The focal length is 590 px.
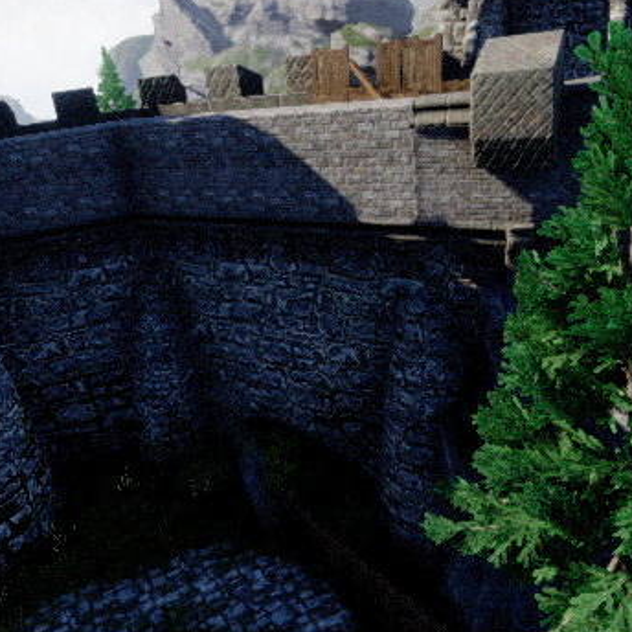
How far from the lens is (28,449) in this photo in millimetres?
16112

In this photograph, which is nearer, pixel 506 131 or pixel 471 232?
pixel 506 131

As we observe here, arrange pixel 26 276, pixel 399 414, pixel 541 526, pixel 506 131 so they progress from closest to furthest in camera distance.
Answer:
pixel 541 526
pixel 506 131
pixel 399 414
pixel 26 276

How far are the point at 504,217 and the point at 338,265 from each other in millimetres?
4232

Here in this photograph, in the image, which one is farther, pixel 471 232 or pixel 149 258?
pixel 149 258

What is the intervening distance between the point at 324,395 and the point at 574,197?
825cm

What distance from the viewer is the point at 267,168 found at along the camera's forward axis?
1380 centimetres

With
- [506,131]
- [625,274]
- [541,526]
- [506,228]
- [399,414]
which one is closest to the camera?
[625,274]

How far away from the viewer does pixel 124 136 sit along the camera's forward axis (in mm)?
15354

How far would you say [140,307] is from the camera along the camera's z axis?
17.8 meters

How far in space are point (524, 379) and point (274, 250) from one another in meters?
8.73

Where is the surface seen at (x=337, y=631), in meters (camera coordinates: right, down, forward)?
(0.35, 6.55, 13.29)

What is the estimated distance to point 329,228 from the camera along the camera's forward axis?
14.0 metres

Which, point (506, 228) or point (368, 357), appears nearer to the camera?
point (506, 228)

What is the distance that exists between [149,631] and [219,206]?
1005 cm

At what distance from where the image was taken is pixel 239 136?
541 inches

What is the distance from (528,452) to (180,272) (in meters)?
11.5

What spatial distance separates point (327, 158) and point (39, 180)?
8.14 m

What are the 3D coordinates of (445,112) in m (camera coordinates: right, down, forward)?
(2.50, -4.04, 11.52)

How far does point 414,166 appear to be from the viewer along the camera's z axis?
12230mm

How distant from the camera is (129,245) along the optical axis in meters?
17.0

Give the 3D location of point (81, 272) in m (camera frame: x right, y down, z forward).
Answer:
(-7.09, -1.34, 17.02)

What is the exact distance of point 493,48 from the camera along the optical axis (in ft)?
35.4
